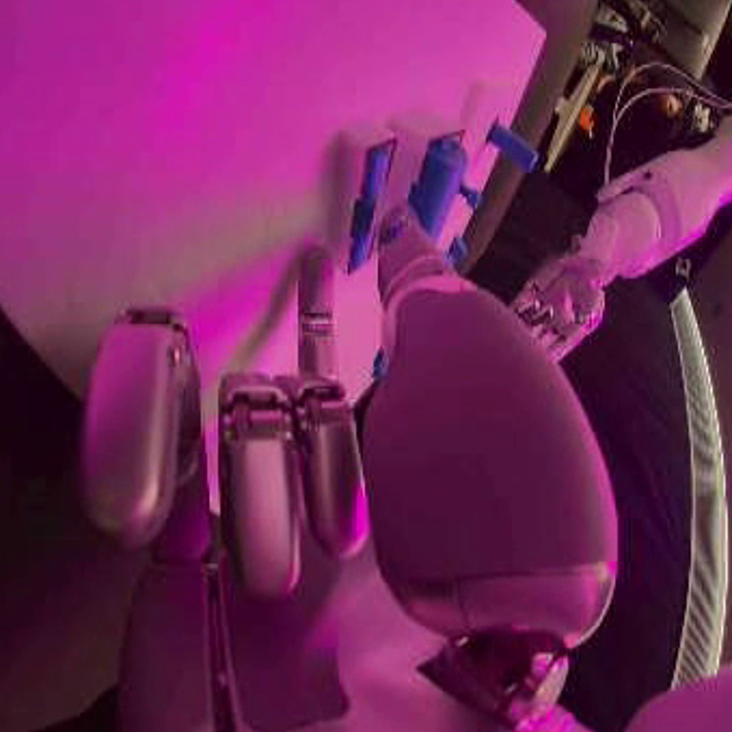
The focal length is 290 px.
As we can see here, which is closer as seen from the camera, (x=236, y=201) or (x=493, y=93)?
(x=236, y=201)

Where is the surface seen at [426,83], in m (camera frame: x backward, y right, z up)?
(-0.114, 0.030, 0.110)

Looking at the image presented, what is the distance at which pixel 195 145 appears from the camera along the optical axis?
0.197 ft

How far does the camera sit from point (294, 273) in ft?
0.419

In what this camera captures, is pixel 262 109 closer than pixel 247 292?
Yes

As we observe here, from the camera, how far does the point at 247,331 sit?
0.406 feet

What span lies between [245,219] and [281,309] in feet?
0.168

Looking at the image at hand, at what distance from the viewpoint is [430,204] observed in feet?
0.438

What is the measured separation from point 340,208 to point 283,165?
0.042m

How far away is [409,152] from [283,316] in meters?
0.086

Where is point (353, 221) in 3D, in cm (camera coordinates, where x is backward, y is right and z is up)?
(-12.2, -0.6, 5.1)

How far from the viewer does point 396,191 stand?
0.420 ft

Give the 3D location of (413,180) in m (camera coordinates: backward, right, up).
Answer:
(-0.128, 0.023, 0.071)

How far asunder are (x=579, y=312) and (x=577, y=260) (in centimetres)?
6.4

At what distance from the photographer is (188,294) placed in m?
0.086

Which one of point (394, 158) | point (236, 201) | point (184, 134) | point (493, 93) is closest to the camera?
point (184, 134)

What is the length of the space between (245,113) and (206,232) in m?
0.031

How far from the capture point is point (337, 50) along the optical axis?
7.3cm

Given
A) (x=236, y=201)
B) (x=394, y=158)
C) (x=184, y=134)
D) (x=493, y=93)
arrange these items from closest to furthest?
1. (x=184, y=134)
2. (x=236, y=201)
3. (x=394, y=158)
4. (x=493, y=93)

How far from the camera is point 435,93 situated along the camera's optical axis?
0.124 m

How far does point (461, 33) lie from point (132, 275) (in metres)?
0.170

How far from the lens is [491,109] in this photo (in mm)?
184

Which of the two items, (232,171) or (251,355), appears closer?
(232,171)
